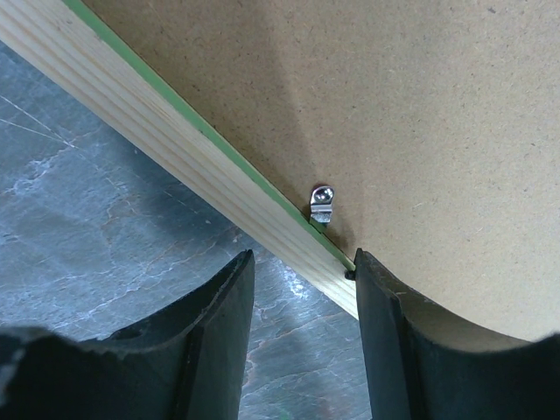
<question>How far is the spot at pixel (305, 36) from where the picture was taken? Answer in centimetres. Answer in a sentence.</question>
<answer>The distance between the lens and the spot at pixel (305, 36) is 9.7 centimetres.</answer>
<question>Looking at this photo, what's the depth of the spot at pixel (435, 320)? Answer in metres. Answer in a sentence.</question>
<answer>The z-distance from the camera to the spot at pixel (435, 320) is 0.078 metres.</answer>
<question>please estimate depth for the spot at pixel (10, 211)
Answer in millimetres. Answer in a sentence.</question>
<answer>The estimated depth of the spot at pixel (10, 211) from the camera is 129 millimetres.</answer>
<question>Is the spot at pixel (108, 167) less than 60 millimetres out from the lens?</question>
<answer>no</answer>
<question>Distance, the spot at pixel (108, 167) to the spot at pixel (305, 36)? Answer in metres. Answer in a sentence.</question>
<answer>The estimated distance from the spot at pixel (305, 36) to the spot at pixel (108, 167) is 0.073 metres.</answer>
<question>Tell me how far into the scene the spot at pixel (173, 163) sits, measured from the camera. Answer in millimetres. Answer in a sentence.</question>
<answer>The range from the camera to the spot at pixel (173, 163) is 106 millimetres.</answer>
